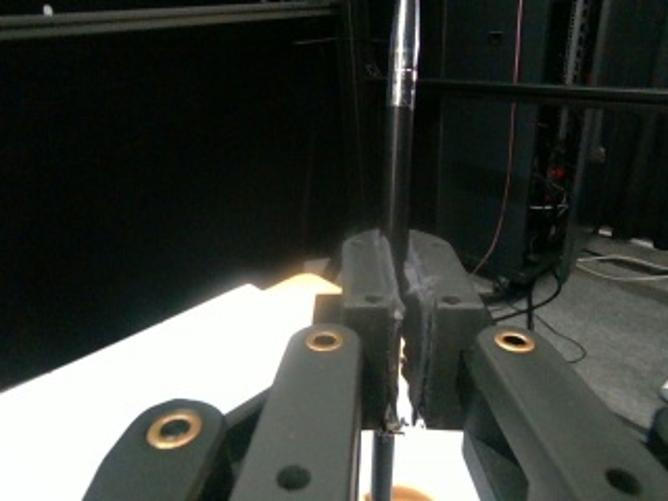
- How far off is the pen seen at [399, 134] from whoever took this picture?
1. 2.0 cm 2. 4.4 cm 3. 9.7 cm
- 3
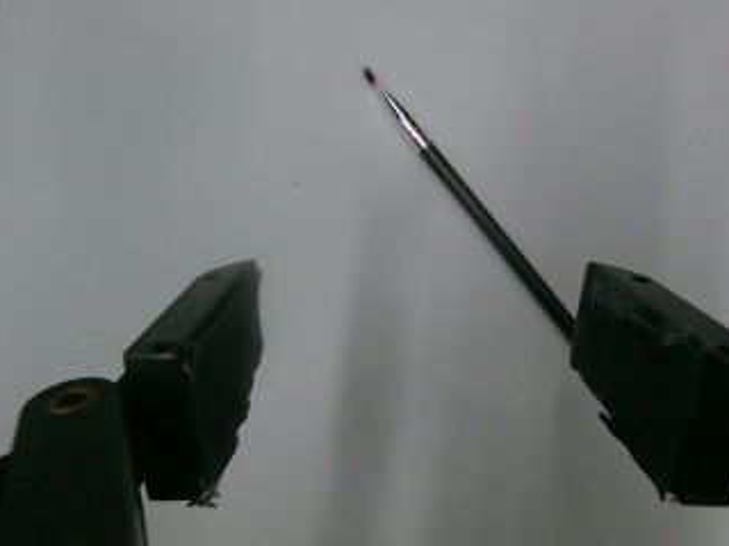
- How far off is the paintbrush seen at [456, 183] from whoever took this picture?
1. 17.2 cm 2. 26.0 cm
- 1
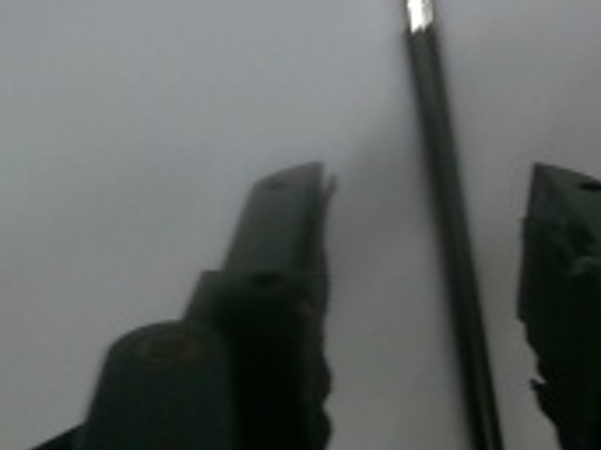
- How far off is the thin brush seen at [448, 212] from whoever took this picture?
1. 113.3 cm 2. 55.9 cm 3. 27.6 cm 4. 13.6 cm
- 4
